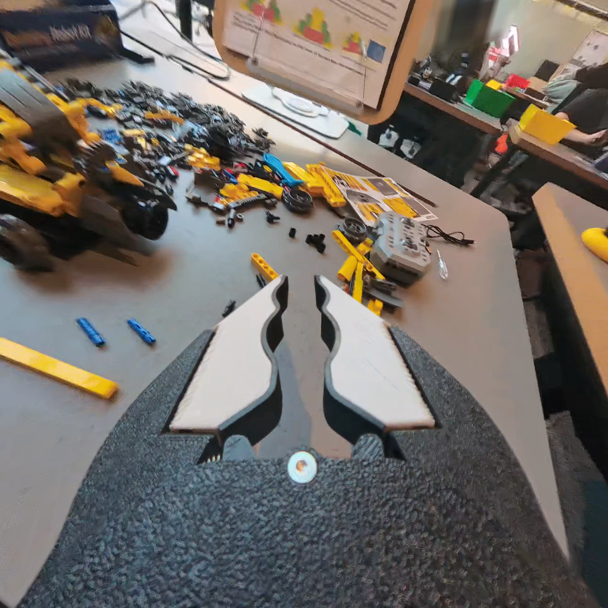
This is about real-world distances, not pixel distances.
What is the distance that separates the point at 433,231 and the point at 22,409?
1.482 ft

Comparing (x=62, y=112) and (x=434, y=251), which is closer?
(x=62, y=112)

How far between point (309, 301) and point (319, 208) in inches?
6.67

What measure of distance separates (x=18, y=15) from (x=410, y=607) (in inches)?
23.08

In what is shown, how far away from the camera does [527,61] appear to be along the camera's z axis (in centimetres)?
391.0

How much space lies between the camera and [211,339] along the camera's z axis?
9.0 cm

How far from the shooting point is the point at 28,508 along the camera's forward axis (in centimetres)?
11.2

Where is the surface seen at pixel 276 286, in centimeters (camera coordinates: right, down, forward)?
(-1.3, -0.8, 12.2)

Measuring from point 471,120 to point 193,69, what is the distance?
1.346m

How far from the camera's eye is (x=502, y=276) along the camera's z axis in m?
0.377

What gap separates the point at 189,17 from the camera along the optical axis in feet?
6.080

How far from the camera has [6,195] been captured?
0.539ft

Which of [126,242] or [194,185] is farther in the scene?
[194,185]

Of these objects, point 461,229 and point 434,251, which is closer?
point 434,251

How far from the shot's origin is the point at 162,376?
0.076 m

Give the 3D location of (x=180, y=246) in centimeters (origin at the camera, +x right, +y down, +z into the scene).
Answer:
(-11.2, -5.2, 23.0)

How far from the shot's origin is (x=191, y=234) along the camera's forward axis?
0.244 metres

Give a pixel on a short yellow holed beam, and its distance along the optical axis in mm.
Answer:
[264,266], 237 mm
